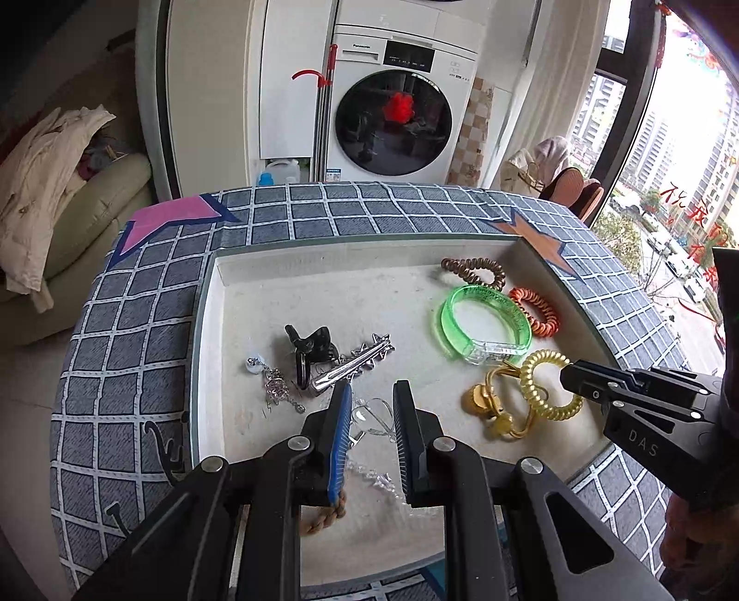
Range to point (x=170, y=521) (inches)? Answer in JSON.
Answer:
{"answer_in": 1.6}
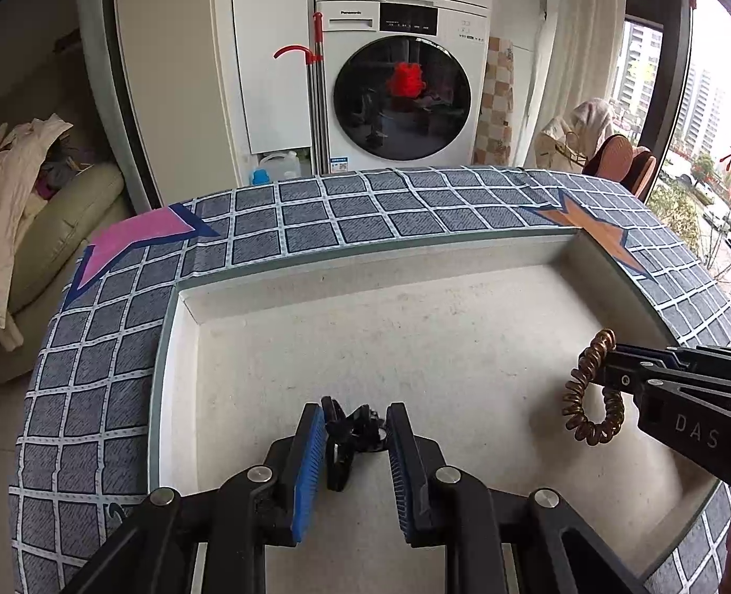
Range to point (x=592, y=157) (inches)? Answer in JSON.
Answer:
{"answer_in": 29.2}
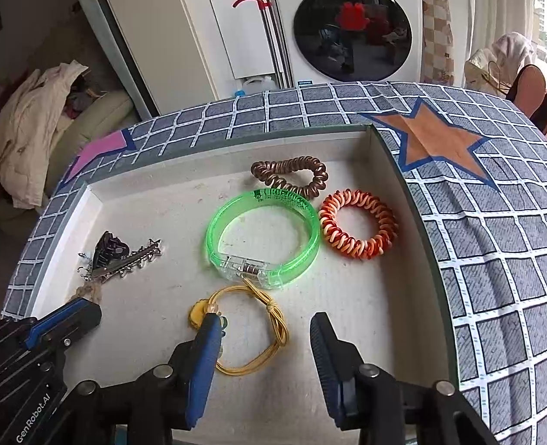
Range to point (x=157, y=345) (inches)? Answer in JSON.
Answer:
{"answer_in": 5.8}
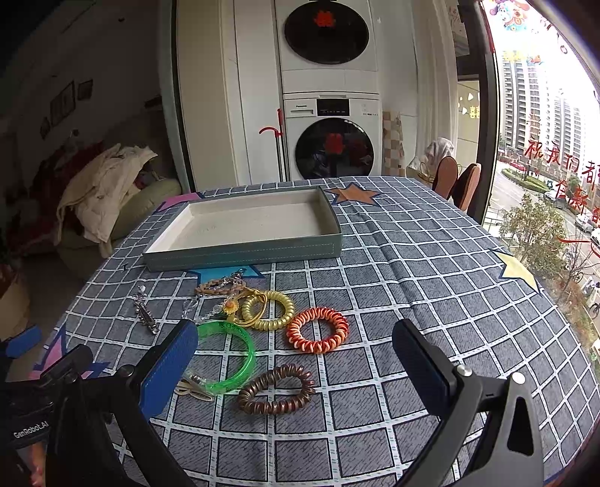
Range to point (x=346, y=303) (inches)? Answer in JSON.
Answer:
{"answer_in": 9.4}
